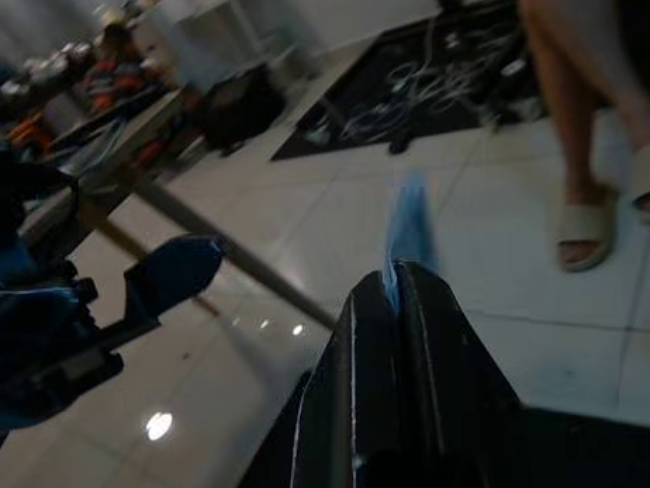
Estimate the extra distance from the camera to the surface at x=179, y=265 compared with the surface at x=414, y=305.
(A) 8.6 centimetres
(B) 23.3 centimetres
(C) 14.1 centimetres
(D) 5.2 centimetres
B
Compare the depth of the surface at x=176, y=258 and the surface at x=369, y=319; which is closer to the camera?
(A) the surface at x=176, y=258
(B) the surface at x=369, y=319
B
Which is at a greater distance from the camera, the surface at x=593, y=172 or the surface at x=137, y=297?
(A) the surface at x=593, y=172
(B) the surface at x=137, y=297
A
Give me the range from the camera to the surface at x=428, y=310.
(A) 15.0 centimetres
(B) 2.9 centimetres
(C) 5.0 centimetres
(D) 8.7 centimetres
D
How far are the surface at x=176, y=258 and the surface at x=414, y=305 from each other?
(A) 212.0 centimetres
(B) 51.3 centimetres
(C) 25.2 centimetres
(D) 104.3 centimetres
C
